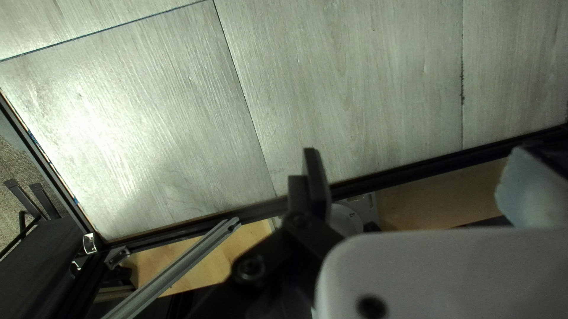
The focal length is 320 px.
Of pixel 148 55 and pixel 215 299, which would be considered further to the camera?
pixel 148 55

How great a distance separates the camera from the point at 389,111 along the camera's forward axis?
469mm

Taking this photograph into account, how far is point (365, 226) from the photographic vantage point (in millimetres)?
557

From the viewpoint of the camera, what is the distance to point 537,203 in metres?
0.128

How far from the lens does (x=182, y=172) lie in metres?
0.493

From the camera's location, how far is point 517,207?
0.139 meters

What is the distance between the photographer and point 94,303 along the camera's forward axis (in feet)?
1.528

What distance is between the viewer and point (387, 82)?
44.9 centimetres

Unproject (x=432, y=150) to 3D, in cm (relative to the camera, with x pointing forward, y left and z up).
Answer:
(50.3, -23.9, 1.2)

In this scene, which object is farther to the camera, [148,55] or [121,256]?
[121,256]

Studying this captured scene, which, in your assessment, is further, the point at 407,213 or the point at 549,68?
the point at 407,213

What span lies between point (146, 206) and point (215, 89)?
0.227 meters

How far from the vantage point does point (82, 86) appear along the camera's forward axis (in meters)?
0.424

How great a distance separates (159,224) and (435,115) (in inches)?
18.48

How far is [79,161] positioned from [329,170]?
0.377 m

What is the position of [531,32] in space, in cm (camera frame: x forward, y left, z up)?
(43.0, -33.9, 17.0)

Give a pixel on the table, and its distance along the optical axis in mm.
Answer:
[89,136], 456 mm

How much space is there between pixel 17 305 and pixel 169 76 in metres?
1.082
